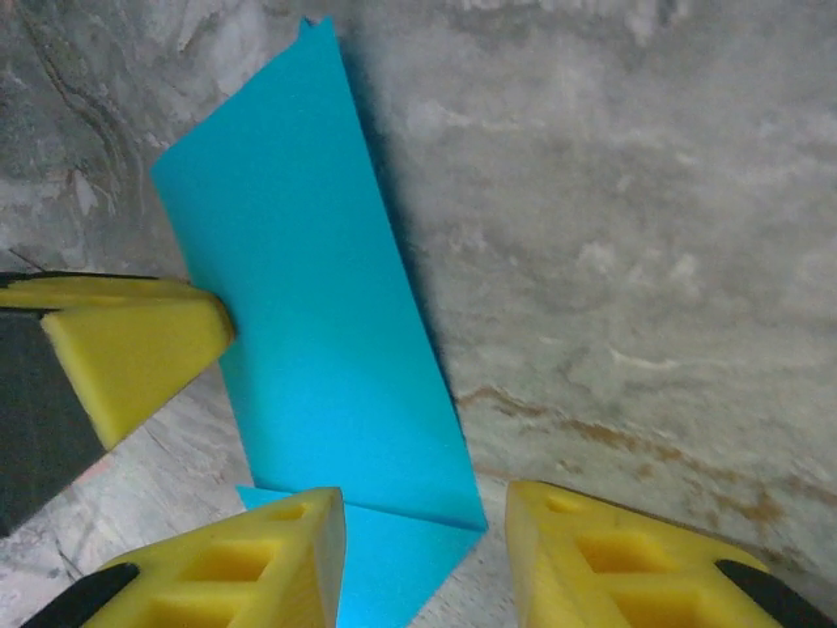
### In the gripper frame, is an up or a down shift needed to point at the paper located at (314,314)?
It's up in the gripper's frame.

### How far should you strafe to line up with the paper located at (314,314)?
My estimate is 2.6 cm to the left.

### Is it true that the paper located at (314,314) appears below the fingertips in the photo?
Nope.

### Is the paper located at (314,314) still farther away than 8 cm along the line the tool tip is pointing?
nope

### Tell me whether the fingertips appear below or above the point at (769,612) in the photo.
The fingertips appear above the point at (769,612) in the photo.

